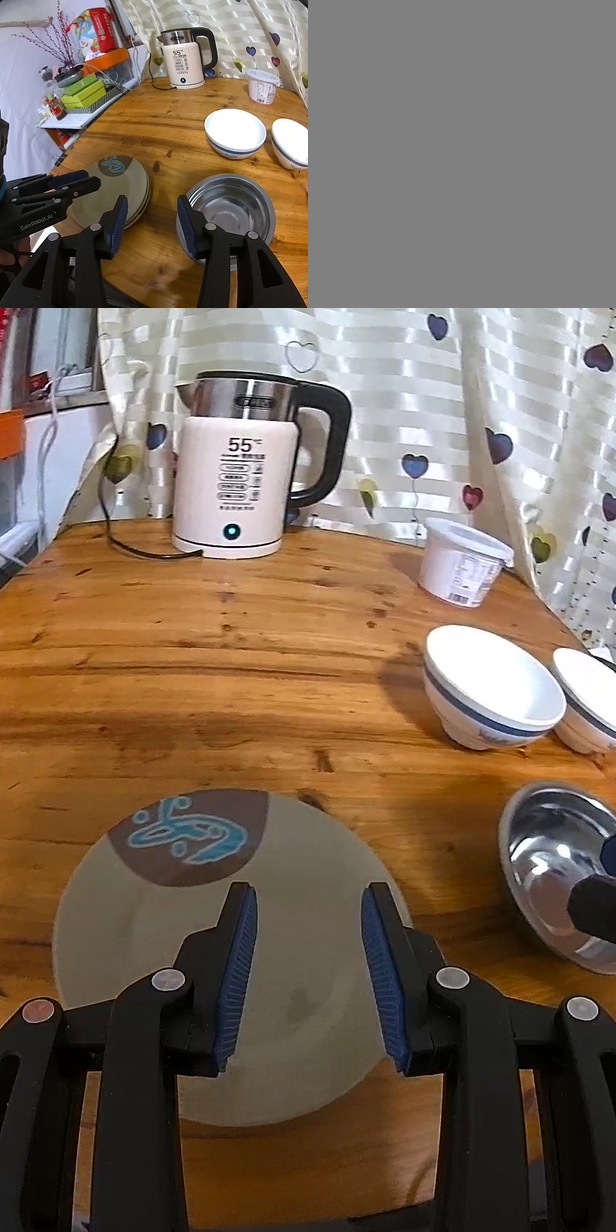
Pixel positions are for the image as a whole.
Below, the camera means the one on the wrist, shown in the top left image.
the steel bowl at column 229, row 206/the white plastic tub at column 261, row 86 farther from lens: The white plastic tub.
farther item, the electric kettle at column 185, row 61 vs the surface at column 221, row 148: The electric kettle at column 185, row 61.
nearest pick (the surface at column 27, row 178, the surface at column 233, row 250): The surface at column 233, row 250.
viewer distance to the surface at column 126, row 43: 0.671 metres.
